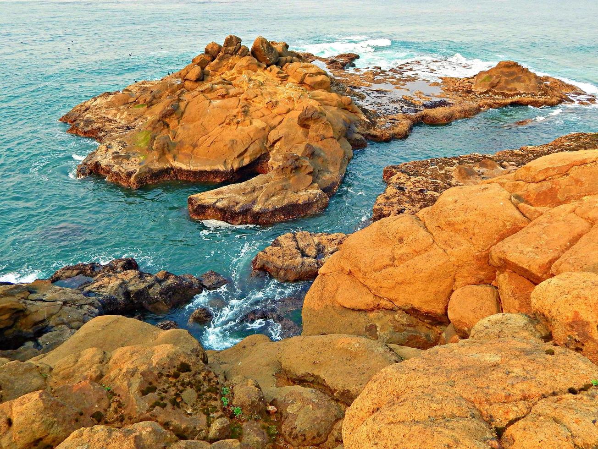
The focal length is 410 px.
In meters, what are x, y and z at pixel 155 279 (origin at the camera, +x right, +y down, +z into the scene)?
(-10.18, 3.91, 29.05)

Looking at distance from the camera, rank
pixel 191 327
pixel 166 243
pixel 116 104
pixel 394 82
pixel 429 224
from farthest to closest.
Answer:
pixel 394 82 → pixel 116 104 → pixel 166 243 → pixel 191 327 → pixel 429 224

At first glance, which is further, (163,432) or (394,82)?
(394,82)

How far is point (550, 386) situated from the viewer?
956 centimetres

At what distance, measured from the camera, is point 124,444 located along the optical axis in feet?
32.3

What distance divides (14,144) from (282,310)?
1784 inches

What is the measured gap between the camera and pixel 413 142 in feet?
177

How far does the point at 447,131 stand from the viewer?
57156 mm

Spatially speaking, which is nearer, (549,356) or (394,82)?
(549,356)

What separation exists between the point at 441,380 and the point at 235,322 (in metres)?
19.0

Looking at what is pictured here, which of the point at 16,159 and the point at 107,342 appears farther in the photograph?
the point at 16,159

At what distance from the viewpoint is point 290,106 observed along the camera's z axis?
49250mm

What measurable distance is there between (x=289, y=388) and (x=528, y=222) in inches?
506

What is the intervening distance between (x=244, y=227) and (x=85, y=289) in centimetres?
1443

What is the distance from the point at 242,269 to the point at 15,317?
15.1m

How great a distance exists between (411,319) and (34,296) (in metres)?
21.4

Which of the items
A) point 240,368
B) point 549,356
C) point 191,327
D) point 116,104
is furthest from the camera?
point 116,104

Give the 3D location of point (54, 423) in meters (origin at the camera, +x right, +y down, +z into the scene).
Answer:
(-6.51, 5.30, 10.94)

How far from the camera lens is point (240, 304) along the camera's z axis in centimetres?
2891

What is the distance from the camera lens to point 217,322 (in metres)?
27.5

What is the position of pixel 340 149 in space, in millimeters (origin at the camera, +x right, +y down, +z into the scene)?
(4661, -8567, 46594)

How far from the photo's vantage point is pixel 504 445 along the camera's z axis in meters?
8.53

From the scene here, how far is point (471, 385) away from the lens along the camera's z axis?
1002cm
